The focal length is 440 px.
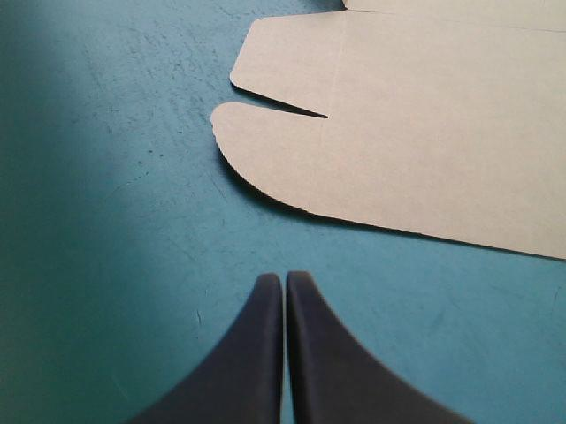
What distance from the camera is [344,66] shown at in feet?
1.390

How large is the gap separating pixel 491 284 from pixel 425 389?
0.084 metres

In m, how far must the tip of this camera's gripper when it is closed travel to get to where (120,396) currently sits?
0.169

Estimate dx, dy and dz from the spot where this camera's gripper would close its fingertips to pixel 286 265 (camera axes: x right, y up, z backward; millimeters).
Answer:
(3, -18, -170)

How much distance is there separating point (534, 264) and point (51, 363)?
0.305 m

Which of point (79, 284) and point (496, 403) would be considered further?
point (79, 284)

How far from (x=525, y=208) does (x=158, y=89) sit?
31.8cm

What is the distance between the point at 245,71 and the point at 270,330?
1.190ft

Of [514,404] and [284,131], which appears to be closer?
[514,404]

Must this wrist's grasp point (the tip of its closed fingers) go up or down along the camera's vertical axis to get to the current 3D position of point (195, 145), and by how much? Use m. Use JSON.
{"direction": "up", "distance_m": 0.069}

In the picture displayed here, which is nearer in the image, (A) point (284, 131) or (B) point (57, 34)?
(A) point (284, 131)

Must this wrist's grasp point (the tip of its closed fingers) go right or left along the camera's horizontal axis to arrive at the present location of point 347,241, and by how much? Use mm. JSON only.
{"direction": "right", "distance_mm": 45}

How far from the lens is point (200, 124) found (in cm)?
37.3

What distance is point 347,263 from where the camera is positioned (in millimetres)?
291

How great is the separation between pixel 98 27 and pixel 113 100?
4.84 inches

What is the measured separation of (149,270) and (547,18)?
48.6cm

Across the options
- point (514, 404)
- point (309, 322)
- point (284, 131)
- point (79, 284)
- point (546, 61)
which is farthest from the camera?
point (546, 61)

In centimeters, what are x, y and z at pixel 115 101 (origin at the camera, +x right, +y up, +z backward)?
(-14.6, 8.0, -39.1)

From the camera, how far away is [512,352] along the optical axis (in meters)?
0.256

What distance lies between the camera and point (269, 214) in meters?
0.315

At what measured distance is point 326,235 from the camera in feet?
0.999

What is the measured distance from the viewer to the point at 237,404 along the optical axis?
63 mm

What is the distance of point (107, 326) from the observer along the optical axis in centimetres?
26.4

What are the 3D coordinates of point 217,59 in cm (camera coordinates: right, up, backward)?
(-6.1, 12.9, -43.0)

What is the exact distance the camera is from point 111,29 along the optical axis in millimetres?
462

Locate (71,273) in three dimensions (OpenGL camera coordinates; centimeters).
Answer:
(-13.5, -5.4, -28.5)

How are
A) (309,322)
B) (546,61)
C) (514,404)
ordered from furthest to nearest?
(546,61)
(514,404)
(309,322)
